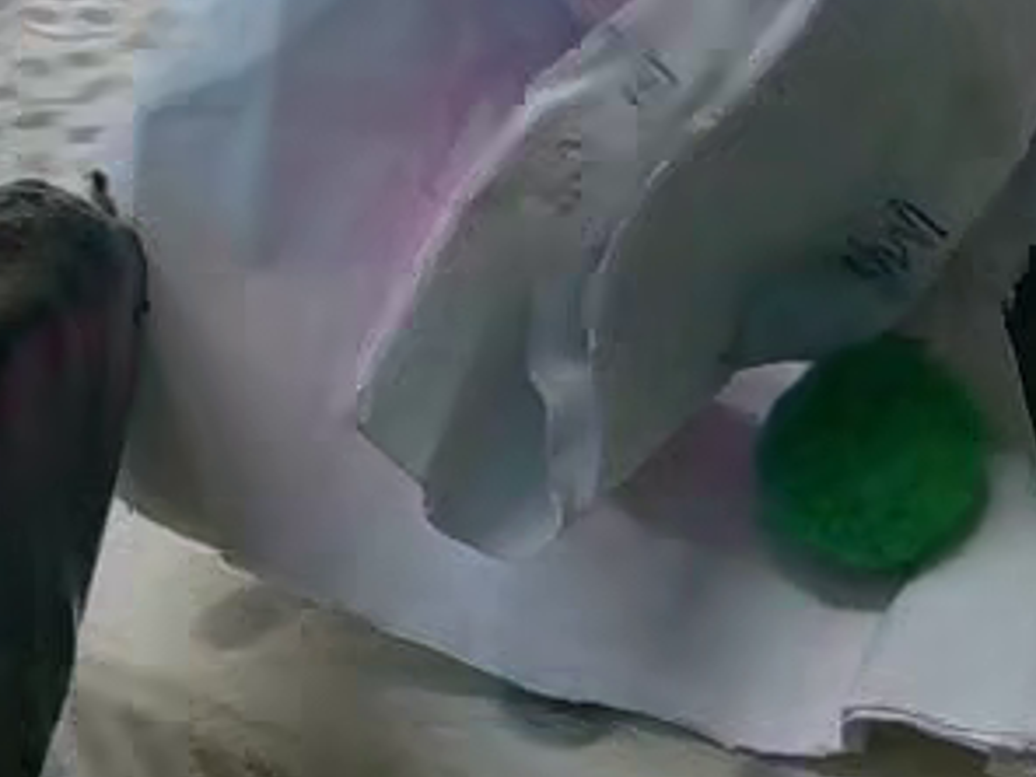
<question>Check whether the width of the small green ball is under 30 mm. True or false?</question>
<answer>True.</answer>
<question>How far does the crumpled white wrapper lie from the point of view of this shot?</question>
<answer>Approximately 106 mm.</answer>
